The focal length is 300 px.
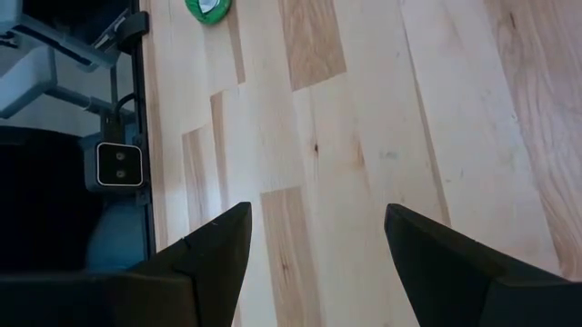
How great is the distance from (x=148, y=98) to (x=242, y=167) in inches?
6.27

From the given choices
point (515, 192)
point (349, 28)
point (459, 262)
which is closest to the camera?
point (459, 262)

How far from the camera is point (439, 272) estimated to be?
0.073 meters

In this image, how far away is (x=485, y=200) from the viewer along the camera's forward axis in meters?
0.165

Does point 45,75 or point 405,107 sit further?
point 45,75

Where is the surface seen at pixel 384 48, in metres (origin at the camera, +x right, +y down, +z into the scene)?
(0.064, -0.079, 0.201)

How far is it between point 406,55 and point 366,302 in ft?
0.539

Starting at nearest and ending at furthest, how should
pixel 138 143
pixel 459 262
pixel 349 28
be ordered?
pixel 459 262, pixel 349 28, pixel 138 143

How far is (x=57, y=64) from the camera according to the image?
740mm

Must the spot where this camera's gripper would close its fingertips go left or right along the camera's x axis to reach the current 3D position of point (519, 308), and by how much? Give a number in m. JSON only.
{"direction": "right", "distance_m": 0.030}

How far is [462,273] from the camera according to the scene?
0.065m

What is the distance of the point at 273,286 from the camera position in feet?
0.761

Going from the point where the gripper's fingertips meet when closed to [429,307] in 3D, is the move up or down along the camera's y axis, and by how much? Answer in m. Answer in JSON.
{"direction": "down", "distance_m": 0.020}

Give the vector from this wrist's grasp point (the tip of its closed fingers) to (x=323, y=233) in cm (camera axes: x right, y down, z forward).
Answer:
(1.3, 3.2, 10.5)

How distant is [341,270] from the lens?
0.205 meters

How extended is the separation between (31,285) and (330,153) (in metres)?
0.191

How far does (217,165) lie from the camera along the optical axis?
271 mm

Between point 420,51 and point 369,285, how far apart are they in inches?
6.14

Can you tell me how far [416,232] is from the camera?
8.4 centimetres

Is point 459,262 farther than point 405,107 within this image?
No

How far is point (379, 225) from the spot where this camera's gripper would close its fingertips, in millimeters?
100

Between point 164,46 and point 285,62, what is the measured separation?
16.5 cm

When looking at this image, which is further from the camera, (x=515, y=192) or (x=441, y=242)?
(x=515, y=192)

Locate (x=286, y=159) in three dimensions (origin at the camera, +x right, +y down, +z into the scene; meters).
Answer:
(-0.002, -0.004, 0.234)

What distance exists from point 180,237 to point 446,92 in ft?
0.848

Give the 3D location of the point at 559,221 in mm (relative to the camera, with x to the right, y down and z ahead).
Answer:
(137, 29, 149)

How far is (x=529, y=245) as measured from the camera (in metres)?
0.154
